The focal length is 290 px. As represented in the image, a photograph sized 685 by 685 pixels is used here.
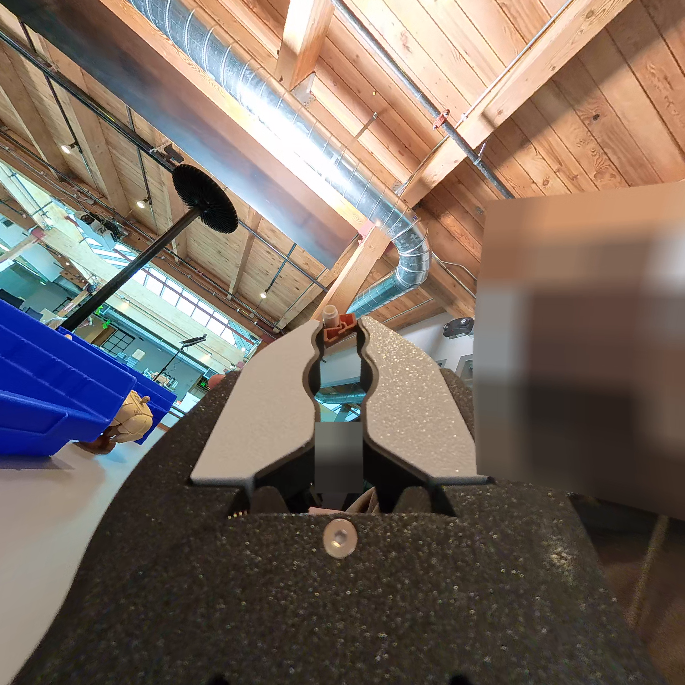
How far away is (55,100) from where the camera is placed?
3.878m

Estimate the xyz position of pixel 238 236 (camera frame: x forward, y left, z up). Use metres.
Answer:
(4.643, 1.675, 1.715)

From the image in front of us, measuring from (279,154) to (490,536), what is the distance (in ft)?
8.908

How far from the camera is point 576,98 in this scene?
67.82 inches

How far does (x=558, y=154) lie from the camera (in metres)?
1.968

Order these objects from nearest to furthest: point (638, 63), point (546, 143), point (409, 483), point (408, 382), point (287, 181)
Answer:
point (409, 483) → point (408, 382) → point (638, 63) → point (546, 143) → point (287, 181)

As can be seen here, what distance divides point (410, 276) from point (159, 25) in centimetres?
221.5

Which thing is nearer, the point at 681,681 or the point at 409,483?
the point at 409,483

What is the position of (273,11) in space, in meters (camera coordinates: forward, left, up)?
(2.063, 0.493, 2.373)

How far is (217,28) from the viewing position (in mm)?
1689

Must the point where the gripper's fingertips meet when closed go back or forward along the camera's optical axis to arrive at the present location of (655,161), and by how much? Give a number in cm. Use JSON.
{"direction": "forward", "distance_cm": 164.4}

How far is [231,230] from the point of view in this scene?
5.753 ft

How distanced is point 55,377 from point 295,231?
7.461 ft

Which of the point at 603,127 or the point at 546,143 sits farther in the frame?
the point at 546,143

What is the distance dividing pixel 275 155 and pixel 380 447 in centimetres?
270.0

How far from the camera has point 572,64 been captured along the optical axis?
5.321 feet

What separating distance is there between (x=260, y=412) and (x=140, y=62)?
3171 mm

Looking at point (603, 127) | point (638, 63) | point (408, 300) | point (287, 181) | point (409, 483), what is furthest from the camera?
point (408, 300)

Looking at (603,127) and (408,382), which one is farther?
(603,127)

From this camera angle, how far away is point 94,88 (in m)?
3.493

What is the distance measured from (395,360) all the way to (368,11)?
2.767 m

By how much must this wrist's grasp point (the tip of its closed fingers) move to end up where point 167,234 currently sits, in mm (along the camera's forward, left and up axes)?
(1382, 929, 562)

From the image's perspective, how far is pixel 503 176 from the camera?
2201mm

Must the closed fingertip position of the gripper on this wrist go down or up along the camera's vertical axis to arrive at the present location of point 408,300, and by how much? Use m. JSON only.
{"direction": "up", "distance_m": 0.562}

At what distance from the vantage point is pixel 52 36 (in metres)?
1.900

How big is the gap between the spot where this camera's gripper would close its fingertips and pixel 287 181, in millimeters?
2662

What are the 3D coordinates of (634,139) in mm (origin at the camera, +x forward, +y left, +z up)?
(1753, -1782, 1237)
